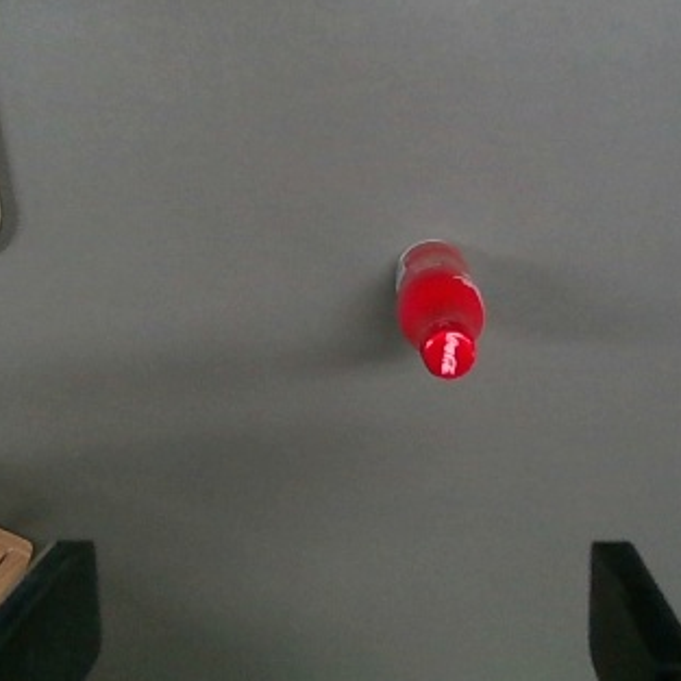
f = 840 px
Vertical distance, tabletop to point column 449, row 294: 4.2 inches
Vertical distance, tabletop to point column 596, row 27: 0.0 inches
